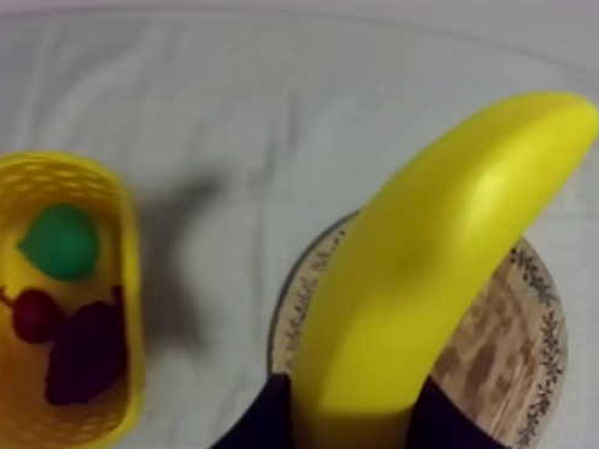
please estimate depth for the wooden board at (520, 348)
Measure in centimeters.
Approximately 44.3 centimetres.
Is it the green pear at (61, 241) or the spot at pixel (29, 62) that's closer to the camera?
The green pear at (61, 241) is nearer the lens.
The small red fruit at (35, 313) and the spot at pixel (13, 97): which of them is farther from the lens?
It would be the spot at pixel (13, 97).
In this picture, how far from the camera is the spot at pixel (191, 358), in centimeters?
It's about 40.9 centimetres away.
I need to know which is nearer the camera, the spot at pixel (347, 37) or the spot at pixel (199, 403).
The nearer one is the spot at pixel (199, 403).
Which is closer to the camera if you compare the spot at pixel (84, 307) and the spot at pixel (441, 105)?
The spot at pixel (84, 307).
